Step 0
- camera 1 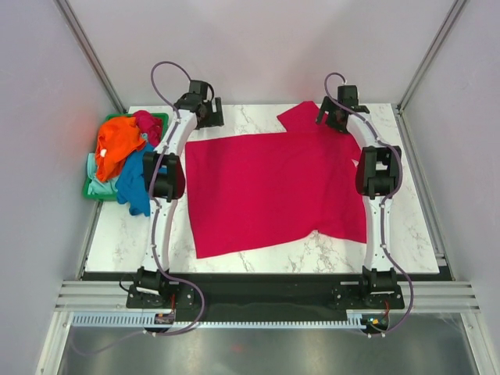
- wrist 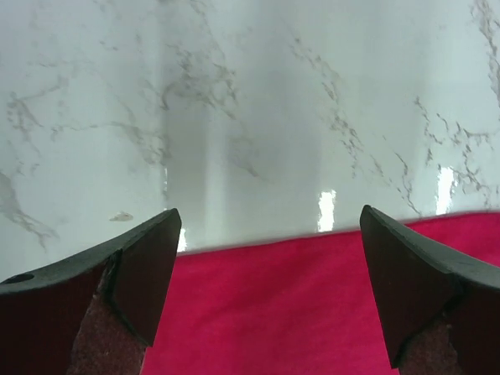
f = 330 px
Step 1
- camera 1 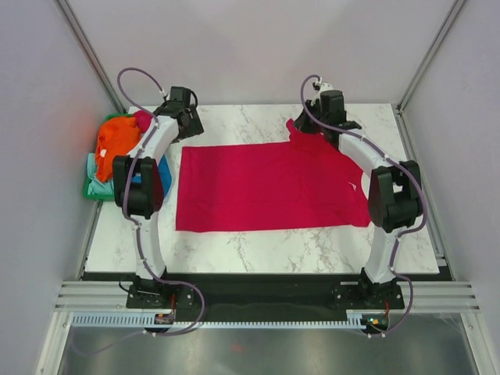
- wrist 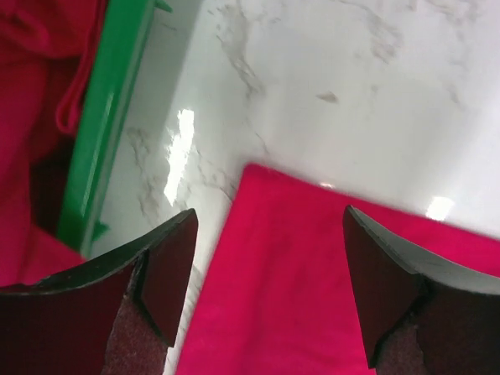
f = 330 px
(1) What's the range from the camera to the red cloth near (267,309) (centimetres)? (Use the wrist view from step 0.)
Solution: About 19.7cm
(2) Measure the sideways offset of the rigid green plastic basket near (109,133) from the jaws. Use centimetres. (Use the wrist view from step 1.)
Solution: Left: 6.2cm
